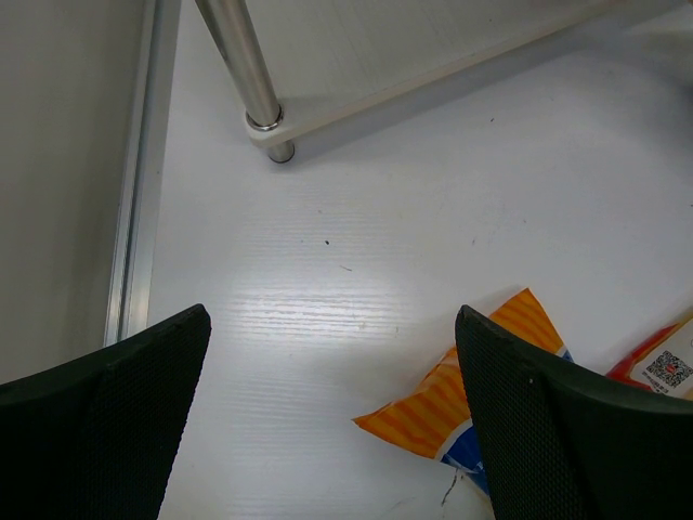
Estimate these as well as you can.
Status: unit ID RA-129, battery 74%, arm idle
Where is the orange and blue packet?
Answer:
It is lying on the white surface, next to the right gripper finger and partly hidden by it.
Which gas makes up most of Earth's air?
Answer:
Nitrogen
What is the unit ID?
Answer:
RA-129
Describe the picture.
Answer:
Two black gripper fingers reach over a white surface with colourful packets at the lower right and a pale shelf on a metal post above.
Can you tell how far the spot at pixel (671, 90) is from the camera? Tell me briefly.
Answer:
The spot at pixel (671, 90) sits 40.0 centimeters from the camera.
Which is nearer in depth, the spot at pixel (225, 481) or the spot at pixel (489, 100)? Use a full sentence.
Answer:
From the camera's viewpoint, the closer of the spot at pixel (225, 481) and the spot at pixel (489, 100) is the spot at pixel (225, 481).
Is distance camera to the spot at pixel (583, 290) smaller than 70 centimeters?
Answer:
Yes
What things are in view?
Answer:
Two black gripper fingers, an orange and blue packet, a red packet with a QR code, a metal post, a pale shelf, a metal rail
Compute the depth of the silver metal rail @ (135, 195) in camera coordinates. Use a full sentence.
Answer:
From the lens, the silver metal rail @ (135, 195) is about 39.9 centimeters away.
